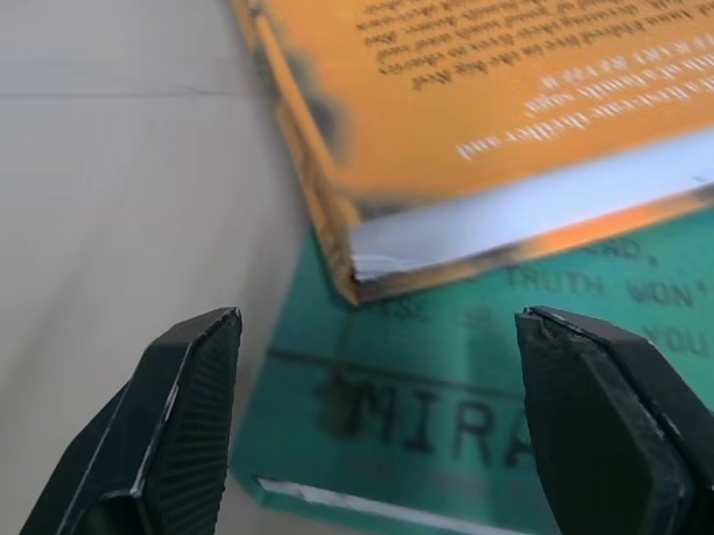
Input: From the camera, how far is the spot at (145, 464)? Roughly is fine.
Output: Estimated at 6 cm.
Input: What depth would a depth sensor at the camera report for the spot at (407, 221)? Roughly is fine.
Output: Maybe 12 cm.
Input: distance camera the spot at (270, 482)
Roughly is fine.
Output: It's about 11 cm away.
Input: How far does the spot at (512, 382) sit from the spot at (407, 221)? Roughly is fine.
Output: It comes to 4 cm.
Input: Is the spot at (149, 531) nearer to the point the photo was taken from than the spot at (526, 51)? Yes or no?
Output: Yes
